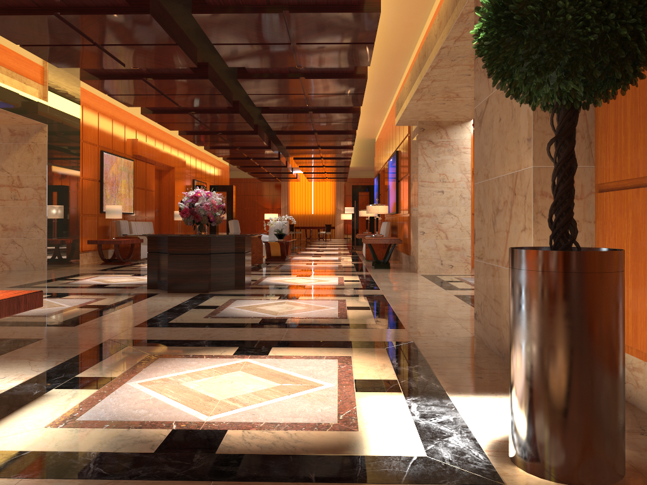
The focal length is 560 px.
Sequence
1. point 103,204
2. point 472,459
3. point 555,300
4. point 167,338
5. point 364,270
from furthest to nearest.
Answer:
point 103,204 > point 364,270 > point 167,338 > point 472,459 > point 555,300

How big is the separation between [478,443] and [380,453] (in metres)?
0.42

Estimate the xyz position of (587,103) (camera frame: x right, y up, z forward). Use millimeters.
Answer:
(968, 429, 2054)

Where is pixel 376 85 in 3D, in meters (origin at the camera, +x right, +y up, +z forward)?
(1.27, 3.20, 13.31)

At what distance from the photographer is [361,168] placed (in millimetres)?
32910

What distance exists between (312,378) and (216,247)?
4.35 m

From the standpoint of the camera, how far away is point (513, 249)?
2.05 m

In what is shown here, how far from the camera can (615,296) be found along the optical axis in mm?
1897

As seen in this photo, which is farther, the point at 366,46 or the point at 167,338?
the point at 366,46

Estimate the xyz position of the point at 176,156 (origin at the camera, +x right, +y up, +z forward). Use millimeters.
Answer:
(-4876, 2099, 18585)

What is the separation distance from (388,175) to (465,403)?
12.3 metres

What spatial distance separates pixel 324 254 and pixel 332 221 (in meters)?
18.2

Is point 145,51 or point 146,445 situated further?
point 145,51

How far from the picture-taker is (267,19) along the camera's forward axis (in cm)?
657

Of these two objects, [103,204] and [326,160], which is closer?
[103,204]

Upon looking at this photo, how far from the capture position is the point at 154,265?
24.6 feet

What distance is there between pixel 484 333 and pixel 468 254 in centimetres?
607

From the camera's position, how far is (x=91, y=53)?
7.90 metres

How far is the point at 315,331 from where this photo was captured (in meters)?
4.54

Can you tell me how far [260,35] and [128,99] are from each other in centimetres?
471

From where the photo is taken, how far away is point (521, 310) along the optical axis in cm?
200

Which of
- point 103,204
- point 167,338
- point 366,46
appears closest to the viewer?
point 167,338

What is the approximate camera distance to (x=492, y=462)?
6.74 ft
